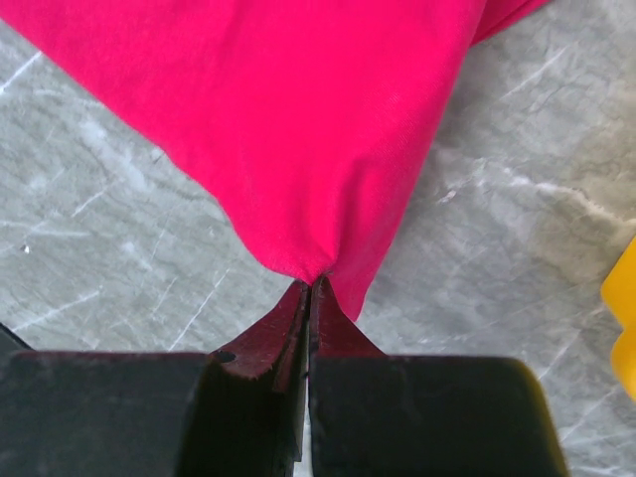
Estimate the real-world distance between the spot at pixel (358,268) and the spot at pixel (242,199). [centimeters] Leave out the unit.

6.7

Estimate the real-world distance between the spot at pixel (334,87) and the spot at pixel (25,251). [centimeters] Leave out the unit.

22.9

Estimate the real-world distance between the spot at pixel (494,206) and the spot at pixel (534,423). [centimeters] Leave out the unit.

16.5

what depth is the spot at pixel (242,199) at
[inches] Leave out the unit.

7.7

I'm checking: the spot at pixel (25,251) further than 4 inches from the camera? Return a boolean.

True

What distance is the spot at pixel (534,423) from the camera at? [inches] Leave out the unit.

1.2

